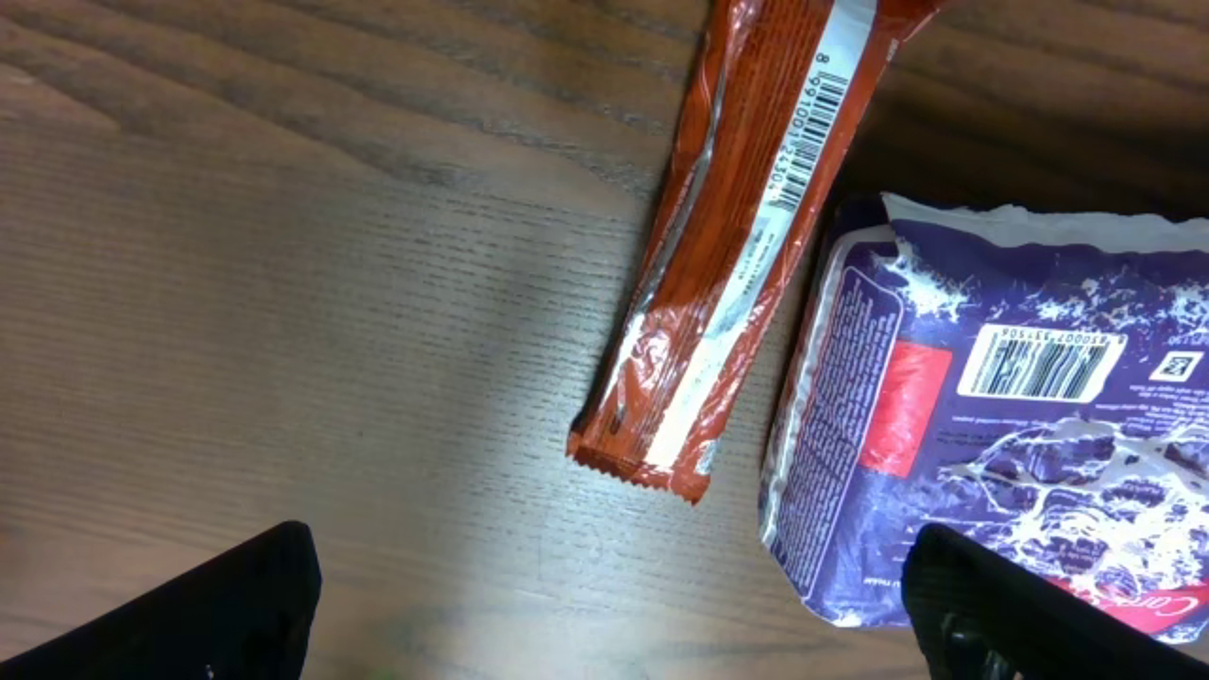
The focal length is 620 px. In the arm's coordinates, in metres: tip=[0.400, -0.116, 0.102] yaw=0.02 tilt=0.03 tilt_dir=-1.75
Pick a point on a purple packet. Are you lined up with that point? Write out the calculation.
Purple packet: at (992, 414)
Where the gripper would land: (610, 278)
Offset right in the picture ~ 0.093 m
Offset up in the picture ~ -0.009 m
Picture right, in the arm's axes = (cos(yaw), sin(yaw)) = (cos(0.02), sin(0.02)) = (1.000, 0.020)
Picture up, in the arm's axes = (-sin(yaw), cos(yaw)) = (-0.020, 1.000)
Move = offset right * picture right + offset up * picture up = 0.093 * (1.000, 0.020) + (-0.009) * (-0.020, 1.000) = (0.093, -0.007) m
Goal = tip + move = (0.400, -0.116) + (0.093, -0.007) = (0.493, -0.123) m
Length of the move = sqrt(0.093**2 + (-0.007)**2) = 0.093 m
Lined up (within 0.02 m)? 0.093 >= 0.02, so no
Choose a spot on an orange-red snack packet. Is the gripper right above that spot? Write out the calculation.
Orange-red snack packet: at (796, 53)
Where the gripper would land: (610, 278)
Offset right in the picture ~ 0.041 m
Offset up in the picture ~ 0.067 m
Picture right, in the arm's axes = (cos(yaw), sin(yaw)) = (cos(0.02), sin(0.02)) = (1.000, 0.020)
Picture up, in the arm's axes = (-sin(yaw), cos(yaw)) = (-0.020, 1.000)
Move = offset right * picture right + offset up * picture up = 0.041 * (1.000, 0.020) + 0.067 * (-0.020, 1.000) = (0.040, 0.068) m
Goal = tip + move = (0.400, -0.116) + (0.040, 0.068) = (0.440, -0.048) m
Length of the move = sqrt(0.040**2 + 0.068**2) = 0.079 m
Lined up (within 0.02 m)? 0.079 >= 0.02, so no
